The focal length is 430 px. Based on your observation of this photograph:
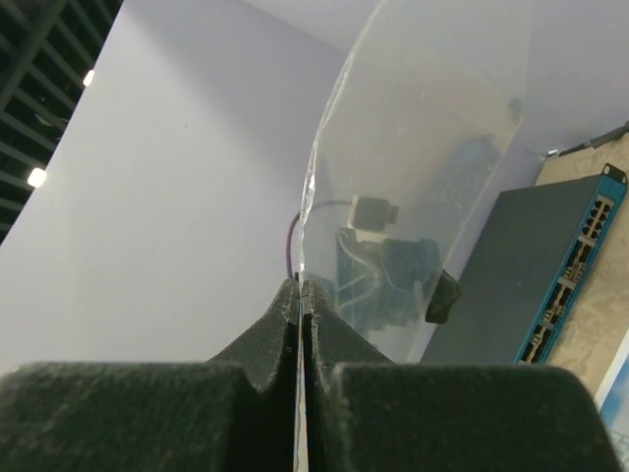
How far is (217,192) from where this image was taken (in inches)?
34.19

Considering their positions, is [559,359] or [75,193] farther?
[75,193]

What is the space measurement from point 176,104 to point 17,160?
91.82 inches

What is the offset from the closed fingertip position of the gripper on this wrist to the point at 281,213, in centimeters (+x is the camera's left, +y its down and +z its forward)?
(6.3, -6.3, 73.0)

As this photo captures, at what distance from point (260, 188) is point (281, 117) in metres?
0.152

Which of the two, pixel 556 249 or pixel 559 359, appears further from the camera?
pixel 556 249

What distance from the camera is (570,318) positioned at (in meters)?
0.607

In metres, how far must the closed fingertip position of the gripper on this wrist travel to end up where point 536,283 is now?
0.605

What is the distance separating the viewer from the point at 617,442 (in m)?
0.452

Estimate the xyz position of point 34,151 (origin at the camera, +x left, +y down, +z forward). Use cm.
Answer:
(180.3, -54.3, 269.7)

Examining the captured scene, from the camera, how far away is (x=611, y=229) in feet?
2.008

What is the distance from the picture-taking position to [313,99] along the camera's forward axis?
0.888 metres

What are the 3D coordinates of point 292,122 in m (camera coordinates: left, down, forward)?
(0.046, -0.234, 0.884)

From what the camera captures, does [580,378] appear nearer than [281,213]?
Yes

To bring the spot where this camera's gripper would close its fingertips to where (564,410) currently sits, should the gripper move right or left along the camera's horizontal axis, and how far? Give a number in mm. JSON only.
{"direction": "right", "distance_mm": 24}

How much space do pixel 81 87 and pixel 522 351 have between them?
313.4cm

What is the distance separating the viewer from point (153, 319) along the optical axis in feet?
2.773

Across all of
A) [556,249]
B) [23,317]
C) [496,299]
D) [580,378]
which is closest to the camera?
[580,378]

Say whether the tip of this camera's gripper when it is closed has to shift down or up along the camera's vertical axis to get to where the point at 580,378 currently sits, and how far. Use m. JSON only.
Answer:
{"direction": "down", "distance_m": 0.163}

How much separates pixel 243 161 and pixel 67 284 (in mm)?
426

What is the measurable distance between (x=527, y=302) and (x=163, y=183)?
69.4 centimetres

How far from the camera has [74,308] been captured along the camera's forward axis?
82.8cm

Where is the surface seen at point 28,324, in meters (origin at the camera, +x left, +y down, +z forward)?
(0.563, 0.172, 0.815)

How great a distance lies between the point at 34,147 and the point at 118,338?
2.445 m

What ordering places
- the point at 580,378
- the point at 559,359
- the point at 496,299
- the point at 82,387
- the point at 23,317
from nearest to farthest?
the point at 82,387 → the point at 580,378 → the point at 559,359 → the point at 496,299 → the point at 23,317

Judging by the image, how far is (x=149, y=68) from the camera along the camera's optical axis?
86.0 centimetres

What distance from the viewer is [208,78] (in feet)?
2.854
